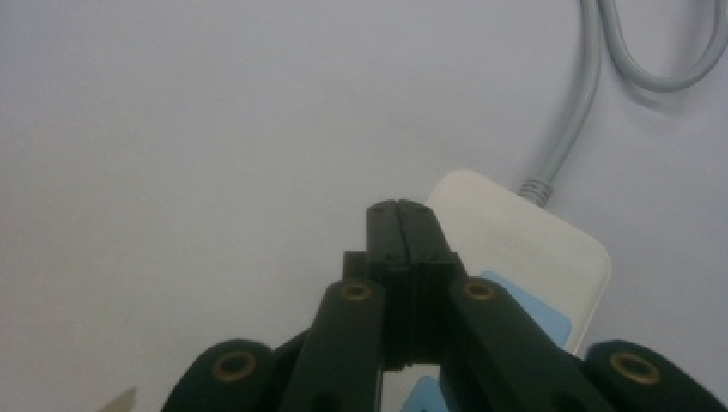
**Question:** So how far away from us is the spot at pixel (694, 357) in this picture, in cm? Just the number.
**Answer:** 14.7

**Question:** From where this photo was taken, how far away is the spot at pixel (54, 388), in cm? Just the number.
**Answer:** 15.1

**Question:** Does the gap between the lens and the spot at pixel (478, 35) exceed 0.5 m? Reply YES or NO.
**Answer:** NO

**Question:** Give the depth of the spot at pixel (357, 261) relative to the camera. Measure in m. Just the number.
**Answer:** 0.091

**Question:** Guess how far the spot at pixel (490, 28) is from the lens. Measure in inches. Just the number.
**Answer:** 8.4

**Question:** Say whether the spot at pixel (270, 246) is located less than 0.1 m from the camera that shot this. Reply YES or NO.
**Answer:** NO

